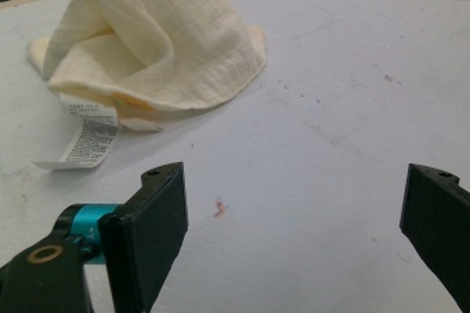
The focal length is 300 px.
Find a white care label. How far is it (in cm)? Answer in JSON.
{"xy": [93, 141], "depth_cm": 20.3}
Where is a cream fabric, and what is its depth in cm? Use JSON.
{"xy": [149, 54], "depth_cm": 22.4}
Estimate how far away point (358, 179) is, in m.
0.189
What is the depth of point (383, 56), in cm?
28.8
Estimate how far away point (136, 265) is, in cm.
6.8
